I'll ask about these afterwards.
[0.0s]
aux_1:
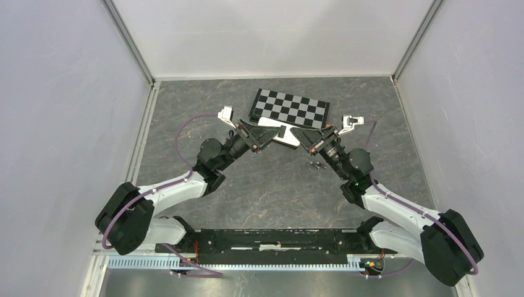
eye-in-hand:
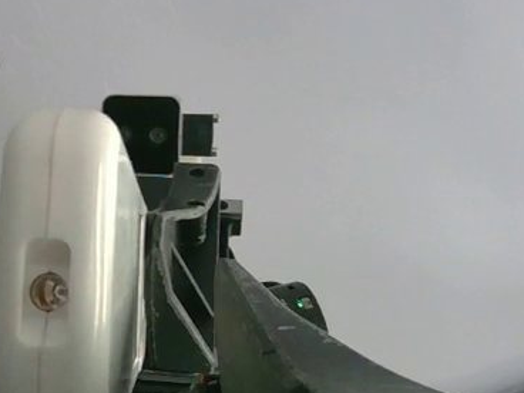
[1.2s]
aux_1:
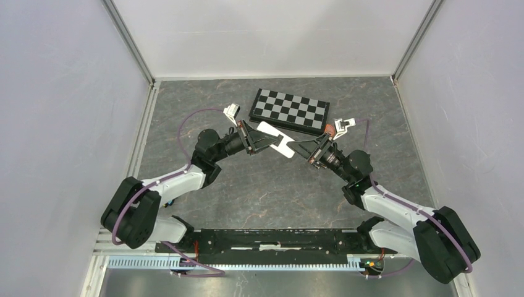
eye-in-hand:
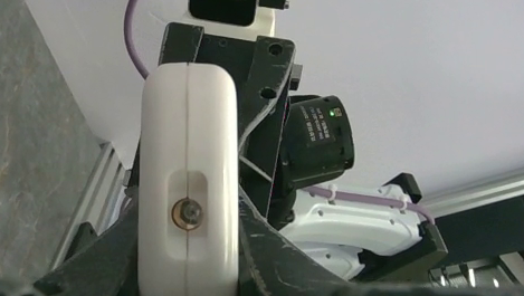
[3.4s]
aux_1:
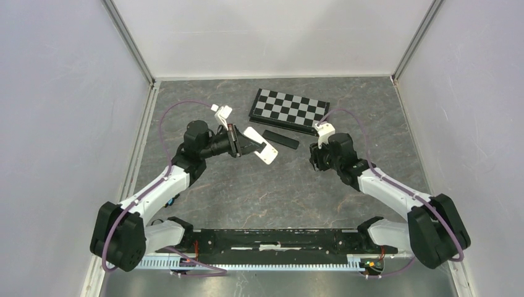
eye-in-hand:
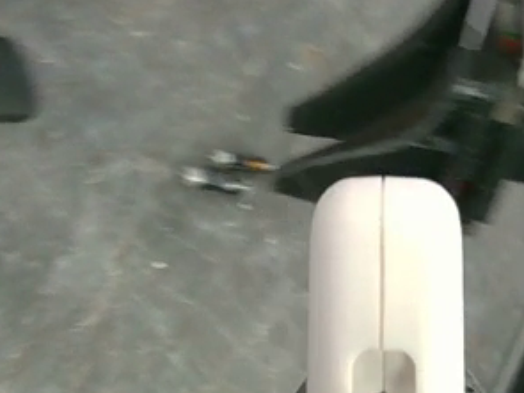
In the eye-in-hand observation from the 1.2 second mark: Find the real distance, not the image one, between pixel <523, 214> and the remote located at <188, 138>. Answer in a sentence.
It's about 105.4 cm.
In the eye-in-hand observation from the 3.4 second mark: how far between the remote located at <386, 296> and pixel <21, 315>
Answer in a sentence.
It comes to 27.6 cm.
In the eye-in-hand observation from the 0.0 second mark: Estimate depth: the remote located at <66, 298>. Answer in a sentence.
It's roughly 8.8 cm from the lens.
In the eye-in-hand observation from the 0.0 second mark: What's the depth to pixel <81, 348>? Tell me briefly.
Looks like 8.7 cm.
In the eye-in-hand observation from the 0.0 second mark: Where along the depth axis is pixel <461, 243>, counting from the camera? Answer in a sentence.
Pixel <461, 243> sits about 82.0 cm away.
